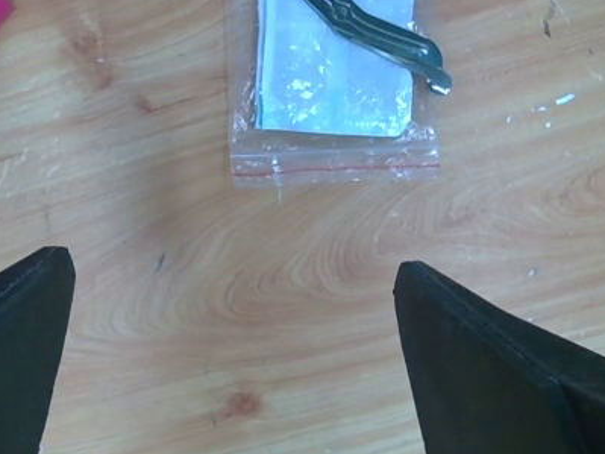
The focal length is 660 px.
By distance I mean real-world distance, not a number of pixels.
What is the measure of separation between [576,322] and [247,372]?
15.2cm

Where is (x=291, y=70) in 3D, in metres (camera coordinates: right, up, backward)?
(-0.005, 0.067, -0.277)

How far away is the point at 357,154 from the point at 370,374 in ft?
0.33

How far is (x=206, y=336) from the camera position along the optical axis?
0.969 feet

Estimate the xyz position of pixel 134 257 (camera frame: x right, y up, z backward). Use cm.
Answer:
(-7.5, -1.3, -28.6)

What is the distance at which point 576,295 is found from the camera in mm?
314

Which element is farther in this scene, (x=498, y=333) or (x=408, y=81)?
(x=408, y=81)

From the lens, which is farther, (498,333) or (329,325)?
(329,325)

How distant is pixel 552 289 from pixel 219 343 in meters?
0.15

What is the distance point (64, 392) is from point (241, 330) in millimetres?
85

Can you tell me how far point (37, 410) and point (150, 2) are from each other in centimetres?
19.8

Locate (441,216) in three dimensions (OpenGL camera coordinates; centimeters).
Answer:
(6.1, 0.5, -30.0)

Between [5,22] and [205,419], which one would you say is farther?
[205,419]

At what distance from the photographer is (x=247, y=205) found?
0.948ft

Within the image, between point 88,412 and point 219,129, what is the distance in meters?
0.14

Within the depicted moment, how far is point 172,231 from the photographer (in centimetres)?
28.6

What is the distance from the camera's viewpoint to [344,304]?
30.1cm

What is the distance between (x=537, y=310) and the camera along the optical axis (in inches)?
12.30

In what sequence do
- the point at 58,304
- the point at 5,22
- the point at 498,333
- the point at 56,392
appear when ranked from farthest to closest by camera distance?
the point at 56,392 > the point at 5,22 > the point at 58,304 > the point at 498,333

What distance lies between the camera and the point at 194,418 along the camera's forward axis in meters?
0.30

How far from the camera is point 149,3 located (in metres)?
0.27

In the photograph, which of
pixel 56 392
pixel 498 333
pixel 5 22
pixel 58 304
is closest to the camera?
pixel 498 333

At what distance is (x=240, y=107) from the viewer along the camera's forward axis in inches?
11.02
